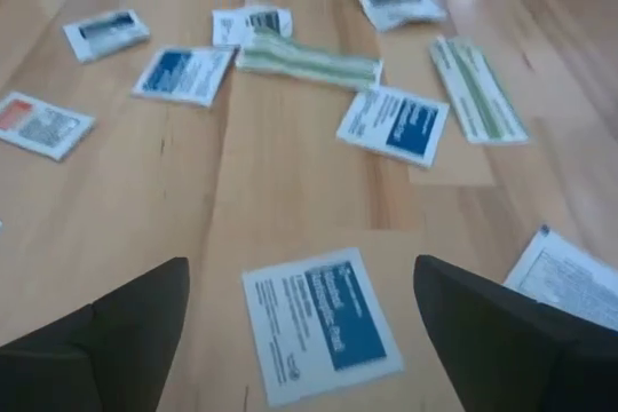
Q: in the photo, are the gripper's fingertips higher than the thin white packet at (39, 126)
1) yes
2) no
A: 2
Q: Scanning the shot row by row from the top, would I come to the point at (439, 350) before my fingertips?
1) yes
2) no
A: 2
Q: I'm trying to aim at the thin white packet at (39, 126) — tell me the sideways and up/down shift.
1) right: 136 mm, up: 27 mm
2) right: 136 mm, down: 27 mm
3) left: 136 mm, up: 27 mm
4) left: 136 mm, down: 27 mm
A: 3
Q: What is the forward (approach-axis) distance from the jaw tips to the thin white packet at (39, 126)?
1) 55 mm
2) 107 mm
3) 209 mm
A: 2
